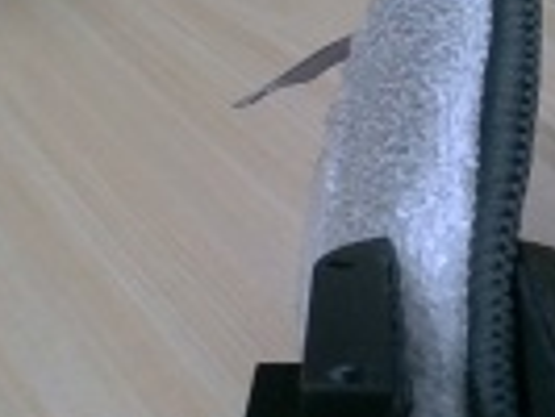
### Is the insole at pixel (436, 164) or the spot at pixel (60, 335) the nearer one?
The insole at pixel (436, 164).

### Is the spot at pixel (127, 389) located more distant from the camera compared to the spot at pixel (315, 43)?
No.

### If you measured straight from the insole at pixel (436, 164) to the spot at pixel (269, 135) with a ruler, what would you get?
161 millimeters.

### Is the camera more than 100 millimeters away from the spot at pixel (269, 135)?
Yes.

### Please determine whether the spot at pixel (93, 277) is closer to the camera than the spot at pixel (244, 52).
Yes.

